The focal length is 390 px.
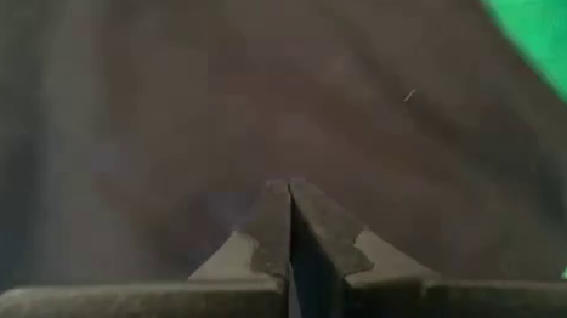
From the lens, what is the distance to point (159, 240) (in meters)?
0.144

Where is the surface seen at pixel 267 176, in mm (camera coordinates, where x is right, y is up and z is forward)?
(-6, -7, 152)

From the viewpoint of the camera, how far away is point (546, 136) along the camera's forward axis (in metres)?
0.170

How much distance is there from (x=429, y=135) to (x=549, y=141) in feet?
0.166

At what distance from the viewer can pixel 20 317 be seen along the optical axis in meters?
0.033

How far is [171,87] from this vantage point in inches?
5.92

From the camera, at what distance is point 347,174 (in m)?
0.157

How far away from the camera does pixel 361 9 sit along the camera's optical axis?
16.4 cm

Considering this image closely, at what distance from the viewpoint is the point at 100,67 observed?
0.147 meters

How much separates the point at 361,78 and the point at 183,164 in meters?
0.079

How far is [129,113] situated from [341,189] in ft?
0.287

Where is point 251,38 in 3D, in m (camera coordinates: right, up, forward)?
(-0.013, 0.049, 0.157)

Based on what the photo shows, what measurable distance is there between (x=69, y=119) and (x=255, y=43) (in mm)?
79

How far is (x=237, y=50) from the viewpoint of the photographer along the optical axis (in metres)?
0.156

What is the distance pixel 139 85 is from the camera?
149mm

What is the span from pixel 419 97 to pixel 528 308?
0.449 ft

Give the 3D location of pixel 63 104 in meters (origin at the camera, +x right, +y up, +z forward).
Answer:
(-0.085, 0.021, 0.144)
